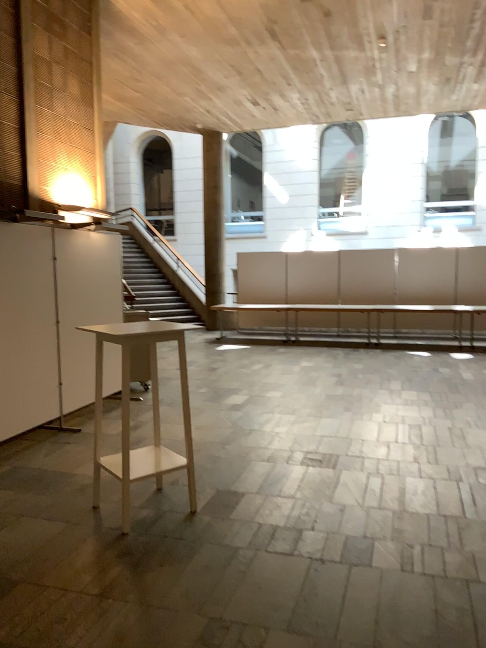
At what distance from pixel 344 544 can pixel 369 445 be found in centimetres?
168

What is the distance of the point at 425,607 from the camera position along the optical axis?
2434mm

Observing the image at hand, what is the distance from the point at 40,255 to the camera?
4.85 metres

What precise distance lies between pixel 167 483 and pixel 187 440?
0.57m

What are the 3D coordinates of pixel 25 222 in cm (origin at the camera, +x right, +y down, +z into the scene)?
(-186, -81, 464)

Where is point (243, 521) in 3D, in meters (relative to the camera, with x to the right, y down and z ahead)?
(0.01, 1.24, 3.27)

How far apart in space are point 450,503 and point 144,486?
2043 mm

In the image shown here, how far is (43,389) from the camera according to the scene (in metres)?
4.94

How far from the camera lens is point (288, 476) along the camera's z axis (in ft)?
13.0

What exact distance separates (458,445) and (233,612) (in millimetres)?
2832

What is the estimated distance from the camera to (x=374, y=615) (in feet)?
7.81

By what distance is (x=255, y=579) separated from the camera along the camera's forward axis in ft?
8.71

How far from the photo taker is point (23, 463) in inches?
168

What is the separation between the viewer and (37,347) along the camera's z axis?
4852 millimetres

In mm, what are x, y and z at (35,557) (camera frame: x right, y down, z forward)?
(-1103, 1282, 2883)

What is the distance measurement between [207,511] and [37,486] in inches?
50.8

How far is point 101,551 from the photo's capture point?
292cm
